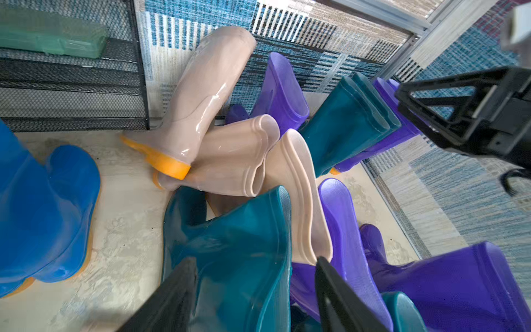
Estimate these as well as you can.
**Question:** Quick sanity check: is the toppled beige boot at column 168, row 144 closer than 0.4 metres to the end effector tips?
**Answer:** yes

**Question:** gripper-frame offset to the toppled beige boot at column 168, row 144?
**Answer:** 0.149 metres left / 0.031 metres down / 0.232 metres forward

